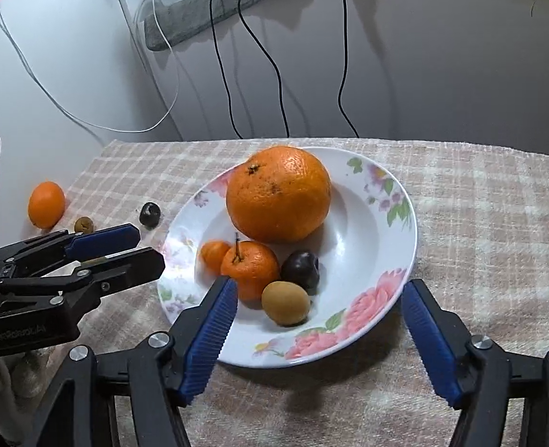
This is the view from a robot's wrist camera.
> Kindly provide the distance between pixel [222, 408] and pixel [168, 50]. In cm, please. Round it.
About 60 cm
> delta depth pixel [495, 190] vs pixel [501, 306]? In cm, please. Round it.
About 6 cm
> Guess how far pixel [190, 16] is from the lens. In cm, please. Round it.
About 41 cm
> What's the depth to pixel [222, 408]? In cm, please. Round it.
About 15 cm
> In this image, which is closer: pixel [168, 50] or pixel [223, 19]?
Pixel [223, 19]
